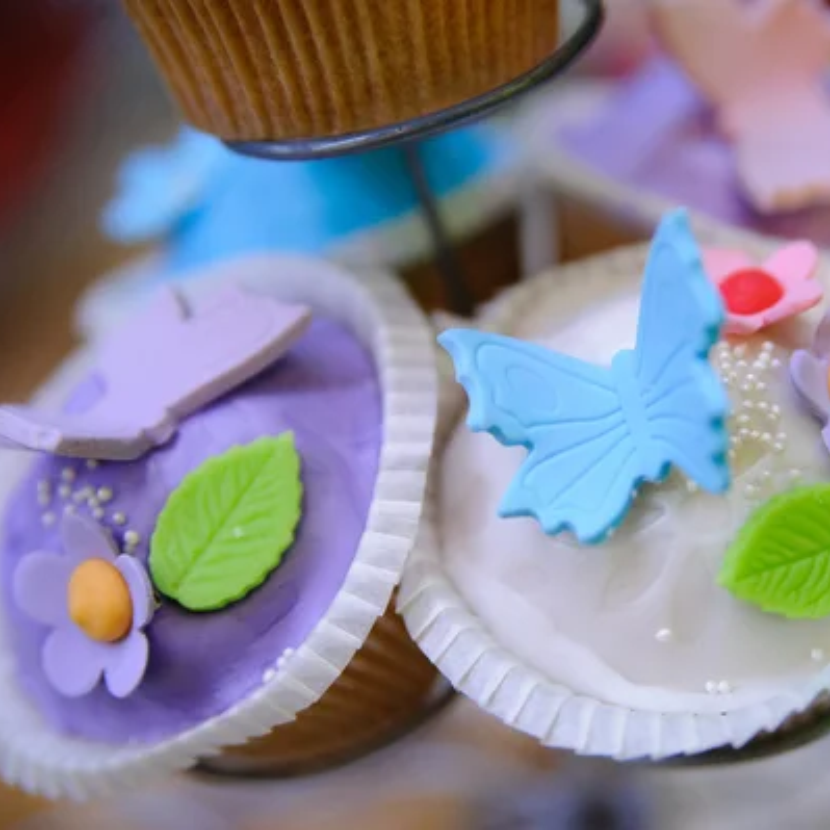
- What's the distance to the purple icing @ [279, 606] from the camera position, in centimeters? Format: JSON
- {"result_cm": 18.9}
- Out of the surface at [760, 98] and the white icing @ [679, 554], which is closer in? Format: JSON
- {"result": "white icing @ [679, 554]"}
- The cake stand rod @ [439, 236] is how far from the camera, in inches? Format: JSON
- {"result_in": 9.1}
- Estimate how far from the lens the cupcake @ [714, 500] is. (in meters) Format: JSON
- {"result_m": 0.186}
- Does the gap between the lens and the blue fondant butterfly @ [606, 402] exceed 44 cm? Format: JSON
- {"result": false}
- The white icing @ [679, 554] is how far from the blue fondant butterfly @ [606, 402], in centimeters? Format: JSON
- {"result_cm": 1.8}
